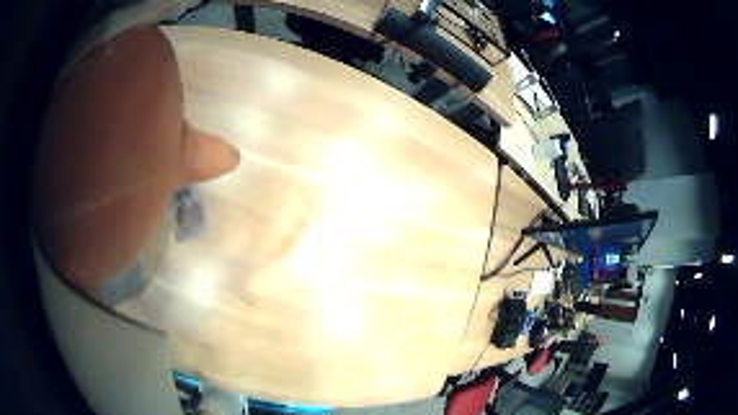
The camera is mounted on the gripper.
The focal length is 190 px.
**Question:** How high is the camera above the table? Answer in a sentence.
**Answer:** The camera is at 35.0 centimeters.

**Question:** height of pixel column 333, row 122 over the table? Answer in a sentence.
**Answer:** Its height is 0.0 centimeters.

